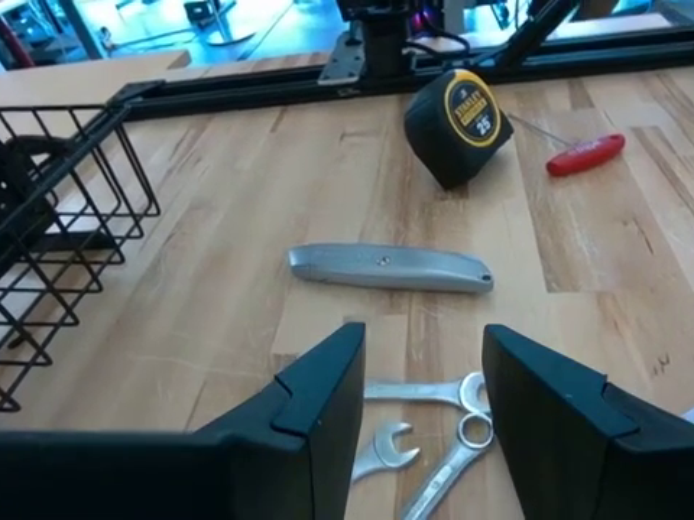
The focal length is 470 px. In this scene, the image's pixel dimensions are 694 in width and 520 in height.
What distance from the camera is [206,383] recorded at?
29.5 cm

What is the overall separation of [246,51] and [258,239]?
127.94 inches

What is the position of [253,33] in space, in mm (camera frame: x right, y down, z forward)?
(-667, -1630, 3428)

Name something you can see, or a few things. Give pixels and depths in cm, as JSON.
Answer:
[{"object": "yellow-black tape measure", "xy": [453, 107], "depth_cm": 36.2}, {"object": "grey utility knife", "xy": [392, 270], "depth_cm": 31.5}]

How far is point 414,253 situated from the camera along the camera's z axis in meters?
0.320

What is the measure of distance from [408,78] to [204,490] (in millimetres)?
567

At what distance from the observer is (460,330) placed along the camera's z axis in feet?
0.944

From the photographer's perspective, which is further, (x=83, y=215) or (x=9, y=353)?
(x=83, y=215)

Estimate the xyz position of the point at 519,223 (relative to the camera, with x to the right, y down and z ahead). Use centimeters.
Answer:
(13.3, -2.8, 35.1)

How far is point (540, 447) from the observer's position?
74 mm

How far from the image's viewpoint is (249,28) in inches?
138.69

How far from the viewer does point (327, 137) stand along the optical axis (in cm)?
50.9

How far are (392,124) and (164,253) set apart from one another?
0.877 feet

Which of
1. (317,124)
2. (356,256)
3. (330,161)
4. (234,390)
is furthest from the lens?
(317,124)

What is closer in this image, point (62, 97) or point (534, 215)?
point (534, 215)

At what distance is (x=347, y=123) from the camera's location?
1.732 feet

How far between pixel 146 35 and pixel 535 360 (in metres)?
4.217

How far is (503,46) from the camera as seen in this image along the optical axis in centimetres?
52.5
